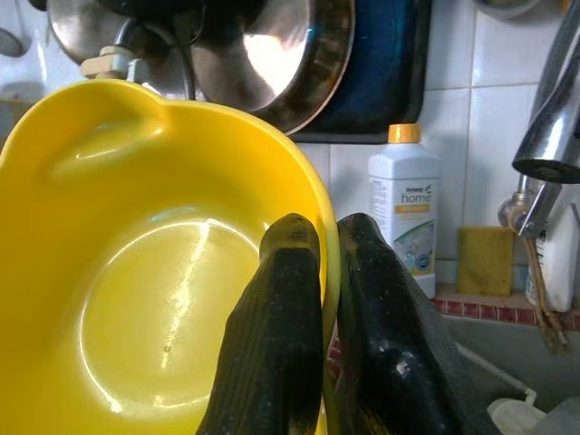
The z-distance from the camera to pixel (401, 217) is 0.438m.
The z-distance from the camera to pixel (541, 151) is 0.272m.
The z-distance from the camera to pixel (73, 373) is 0.143m.
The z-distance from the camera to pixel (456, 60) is 0.475m.
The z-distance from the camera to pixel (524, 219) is 0.418m.
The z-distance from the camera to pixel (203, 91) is 0.541m.
